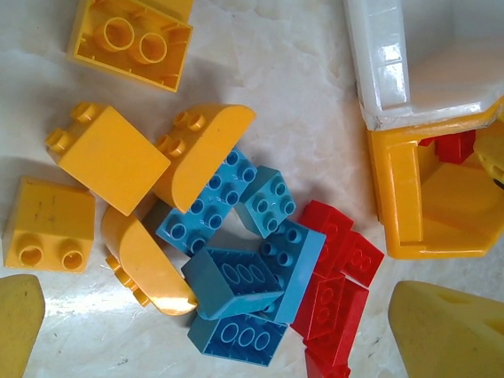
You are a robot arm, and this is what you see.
Query: is the yellow brick at (49,231) left of my fingertips?
Result: yep
Query: Which way along the left-right axis of the frame is the long yellow lego at (137,262) from the hand?
Result: left
Query: The long yellow lego at (137,262) doesn't move. Which way, right or left, does the blue brick at (231,282) need to travel in the image to reach it?
Result: left
